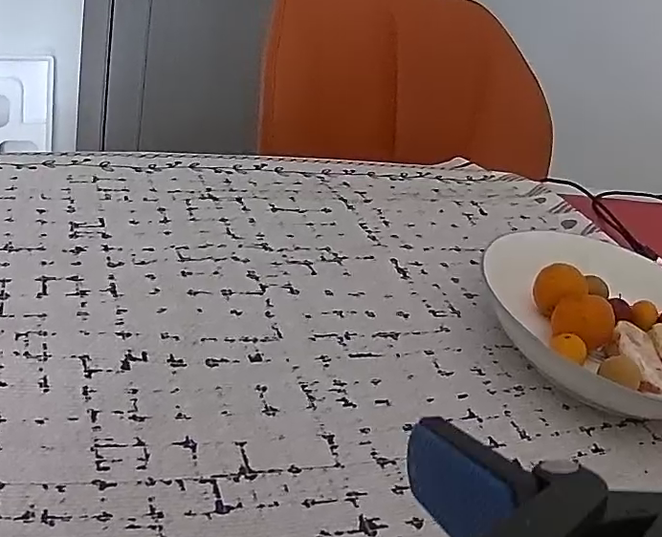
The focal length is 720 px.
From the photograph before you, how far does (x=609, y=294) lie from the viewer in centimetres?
51.4

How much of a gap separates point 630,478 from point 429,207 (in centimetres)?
31.6

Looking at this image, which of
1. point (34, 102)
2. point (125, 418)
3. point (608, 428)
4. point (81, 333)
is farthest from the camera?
point (34, 102)

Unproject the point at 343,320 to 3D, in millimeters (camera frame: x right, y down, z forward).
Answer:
(8, 31, 430)

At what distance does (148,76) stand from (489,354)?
1.515m

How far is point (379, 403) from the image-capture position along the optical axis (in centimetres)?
36.9

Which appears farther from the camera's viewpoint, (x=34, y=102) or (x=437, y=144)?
(x=34, y=102)

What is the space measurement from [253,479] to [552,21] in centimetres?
134.7

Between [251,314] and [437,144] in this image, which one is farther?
[437,144]

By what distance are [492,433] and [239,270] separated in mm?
190

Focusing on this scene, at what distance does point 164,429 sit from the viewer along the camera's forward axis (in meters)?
0.316

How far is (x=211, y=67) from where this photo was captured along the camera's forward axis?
70.10 inches

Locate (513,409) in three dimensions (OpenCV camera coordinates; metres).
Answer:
(0.104, 0.078, 0.386)

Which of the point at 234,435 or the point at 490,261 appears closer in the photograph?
the point at 234,435

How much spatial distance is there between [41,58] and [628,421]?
1626mm

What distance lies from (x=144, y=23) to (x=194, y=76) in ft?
0.640

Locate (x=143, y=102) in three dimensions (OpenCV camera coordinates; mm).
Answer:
(-475, -431, 1759)

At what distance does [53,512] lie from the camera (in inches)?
10.14

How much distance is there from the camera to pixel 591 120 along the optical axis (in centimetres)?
131.3

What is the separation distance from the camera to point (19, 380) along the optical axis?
31.7cm

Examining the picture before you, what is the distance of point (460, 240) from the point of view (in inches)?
22.25

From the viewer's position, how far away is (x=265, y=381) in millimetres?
367

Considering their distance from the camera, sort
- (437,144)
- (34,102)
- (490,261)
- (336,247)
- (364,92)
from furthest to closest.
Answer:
(34,102), (437,144), (364,92), (336,247), (490,261)
